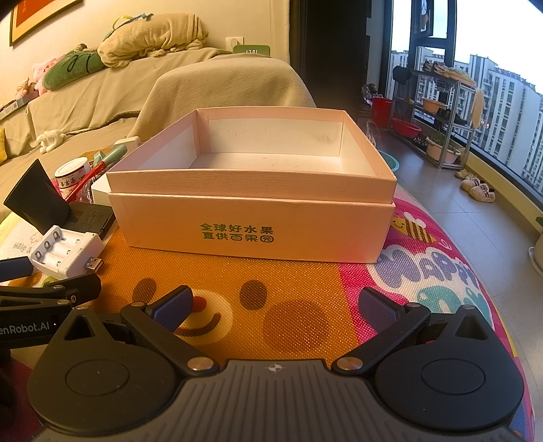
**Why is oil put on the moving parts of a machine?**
Oil reduces friction, so the parts move smoothly and wear out more slowly.

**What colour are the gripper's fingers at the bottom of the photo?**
Black

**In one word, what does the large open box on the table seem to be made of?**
Cardboard

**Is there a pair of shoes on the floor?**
Yes, a pair of shoes is on the floor at the right.

**What distance separates the spot @ (66, 252) from the camera, in millimetres? Reply in plain English.**
Maybe 164mm.

